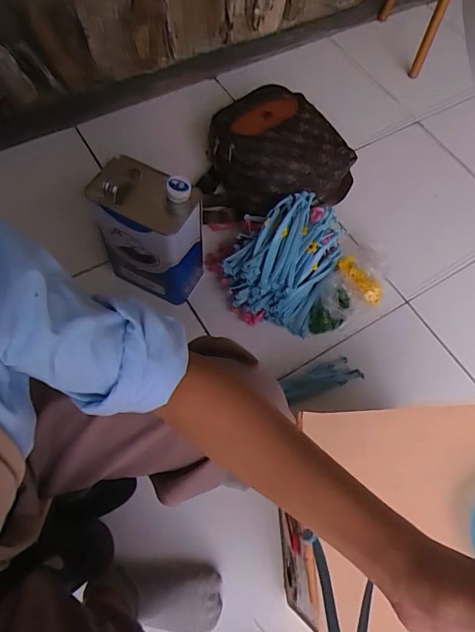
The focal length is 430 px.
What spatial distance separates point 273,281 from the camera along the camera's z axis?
31.30 inches

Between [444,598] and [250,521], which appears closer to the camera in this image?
[444,598]

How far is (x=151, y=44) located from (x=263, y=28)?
30.2 centimetres

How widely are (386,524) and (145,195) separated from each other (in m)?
0.588

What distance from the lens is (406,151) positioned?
1019 millimetres

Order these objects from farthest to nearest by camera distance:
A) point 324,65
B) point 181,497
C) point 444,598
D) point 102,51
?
point 324,65
point 102,51
point 181,497
point 444,598

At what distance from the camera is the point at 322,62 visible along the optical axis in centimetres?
110.8

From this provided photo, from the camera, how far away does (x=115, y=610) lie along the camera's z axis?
518mm

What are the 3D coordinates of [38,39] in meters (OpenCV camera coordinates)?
(-0.397, -0.552, 0.848)

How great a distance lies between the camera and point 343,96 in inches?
45.34

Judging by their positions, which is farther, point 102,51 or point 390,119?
point 390,119

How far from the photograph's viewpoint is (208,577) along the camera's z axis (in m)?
0.627

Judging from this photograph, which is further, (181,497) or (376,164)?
(376,164)

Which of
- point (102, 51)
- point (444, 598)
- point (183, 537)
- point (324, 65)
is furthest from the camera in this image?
point (324, 65)

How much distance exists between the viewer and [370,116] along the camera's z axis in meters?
1.182

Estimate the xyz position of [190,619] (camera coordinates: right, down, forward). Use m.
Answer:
(-0.068, 0.439, 0.614)

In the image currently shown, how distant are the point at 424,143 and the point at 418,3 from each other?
0.534 metres

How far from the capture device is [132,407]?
31.1cm

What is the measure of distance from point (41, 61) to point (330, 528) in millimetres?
1013

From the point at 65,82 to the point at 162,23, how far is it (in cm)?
24.8

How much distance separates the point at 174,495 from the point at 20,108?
912 millimetres

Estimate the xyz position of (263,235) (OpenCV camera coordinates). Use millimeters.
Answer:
(50, -154, 807)

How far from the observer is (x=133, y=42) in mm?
919
